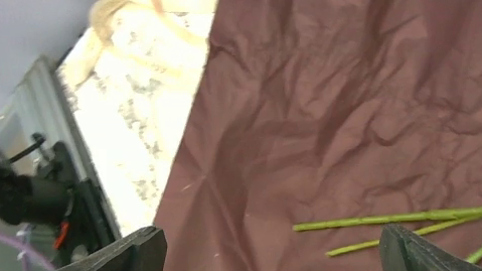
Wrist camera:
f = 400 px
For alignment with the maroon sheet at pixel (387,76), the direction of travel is right.
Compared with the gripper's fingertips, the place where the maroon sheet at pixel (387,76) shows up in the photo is higher.
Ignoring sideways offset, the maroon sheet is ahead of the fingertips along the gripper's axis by 21 cm.
